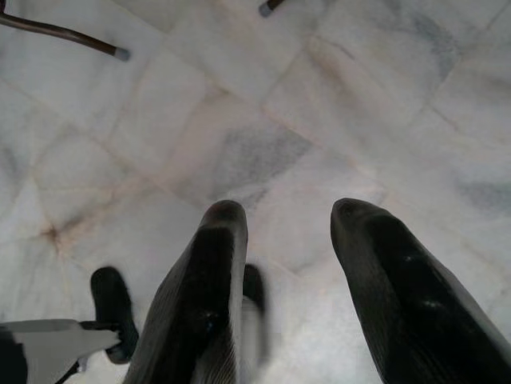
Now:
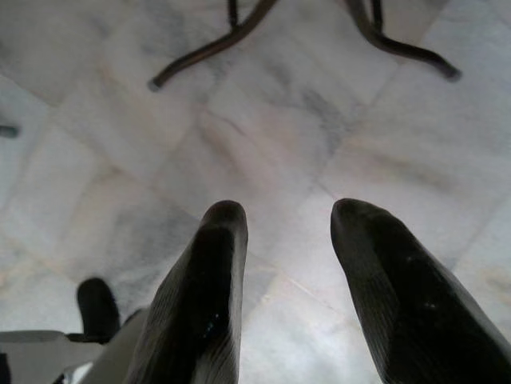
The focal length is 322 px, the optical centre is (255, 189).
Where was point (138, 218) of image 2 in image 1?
[246, 138]
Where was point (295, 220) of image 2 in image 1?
[406, 141]
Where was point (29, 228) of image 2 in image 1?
[137, 146]
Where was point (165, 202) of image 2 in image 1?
[274, 122]
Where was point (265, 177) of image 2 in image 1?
[375, 99]
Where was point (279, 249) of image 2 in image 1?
[390, 169]
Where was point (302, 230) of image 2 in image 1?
[413, 152]
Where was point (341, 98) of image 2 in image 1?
[454, 22]
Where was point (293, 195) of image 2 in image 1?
[404, 117]
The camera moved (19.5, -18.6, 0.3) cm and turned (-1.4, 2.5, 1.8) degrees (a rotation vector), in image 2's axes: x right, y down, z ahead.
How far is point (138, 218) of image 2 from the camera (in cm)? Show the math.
In image 1: (246, 138)
Lens distortion: small
Without the rotation = (246, 138) rotated by (1.4, -2.5, -1.8) degrees = (230, 130)
Disparity in x = 230 - 138 = 92 px
Pixels from centre = 230 - 255 = -25 px
Depth = (focal length · move right - pixels from centre · move ahead) / disparity = (322 · 19.5 - (-25) · 0.3) / 92 = (6279 - (-7.5)) / 92 = 6286.5 / 92 = 68.3 cm
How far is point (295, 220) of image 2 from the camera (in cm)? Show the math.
In image 1: (406, 141)
Lens distortion: small
Without the rotation = (406, 141) rotated by (1.4, -2.5, -1.8) degrees = (388, 129)
Disparity in x = 388 - 295 = 93 px
Pixels from centre = 388 - 255 = 133 px
Depth = (focal length · move right - pixels from centre · move ahead) / disparity = (322 · 19.5 - 133 · 0.3) / 93 = (6279 - 39.9) / 93 = 6239.1 / 93 = 67.1 cm
